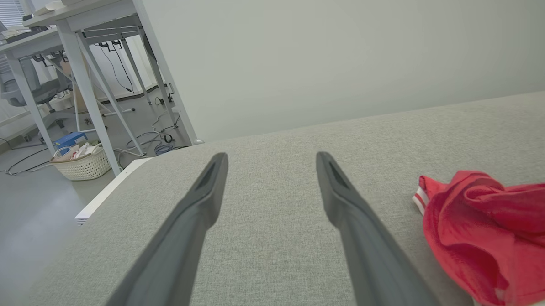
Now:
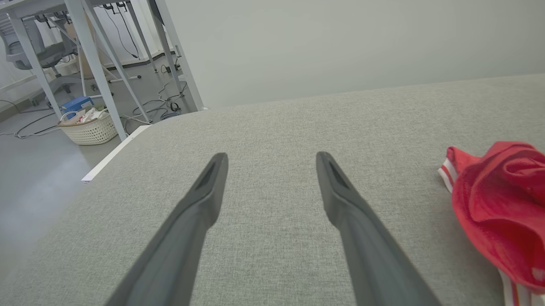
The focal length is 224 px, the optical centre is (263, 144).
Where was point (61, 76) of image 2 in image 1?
[55, 112]
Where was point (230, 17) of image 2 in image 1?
[220, 57]
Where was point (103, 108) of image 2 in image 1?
[97, 143]
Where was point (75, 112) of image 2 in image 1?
[69, 148]
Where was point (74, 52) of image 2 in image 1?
[69, 88]
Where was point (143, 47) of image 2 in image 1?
[137, 80]
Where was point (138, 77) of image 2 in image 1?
[132, 110]
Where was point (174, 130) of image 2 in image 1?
[169, 166]
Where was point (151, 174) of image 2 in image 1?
[147, 212]
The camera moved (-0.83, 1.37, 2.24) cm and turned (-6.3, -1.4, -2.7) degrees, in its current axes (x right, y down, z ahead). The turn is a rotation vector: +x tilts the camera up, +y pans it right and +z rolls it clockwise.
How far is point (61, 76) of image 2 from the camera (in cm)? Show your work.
In image 1: (55, 112)
Lens distortion: too large to triangulate
Depth ≈ 231.8 cm
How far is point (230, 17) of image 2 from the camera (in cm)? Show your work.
In image 1: (220, 57)
Lens distortion: small
With the camera's turn undone = (220, 57) rotated by (6.3, 1.4, 2.7) degrees = (229, 26)
Parallax in y = 26 - 17 = 9 px, too small to triangulate
Depth ≈ 59.8 cm
